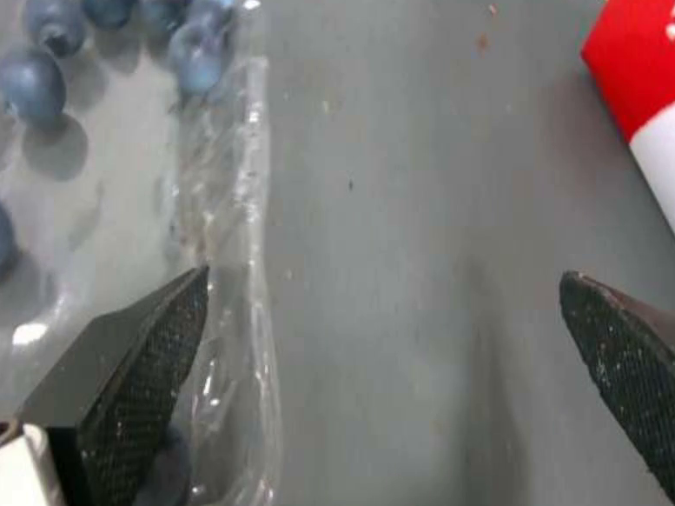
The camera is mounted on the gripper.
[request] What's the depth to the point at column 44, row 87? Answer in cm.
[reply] Close to 15.3 centimeters.
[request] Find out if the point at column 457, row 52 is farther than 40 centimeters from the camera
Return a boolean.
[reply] false
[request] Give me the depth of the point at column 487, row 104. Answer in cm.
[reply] The camera is 20.6 centimeters from the point at column 487, row 104.
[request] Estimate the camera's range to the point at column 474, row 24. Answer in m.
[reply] Approximately 0.237 meters.
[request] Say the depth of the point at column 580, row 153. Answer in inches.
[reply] The depth is 8.0 inches.
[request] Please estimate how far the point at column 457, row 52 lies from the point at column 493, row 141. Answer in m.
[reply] My estimate is 0.050 meters.
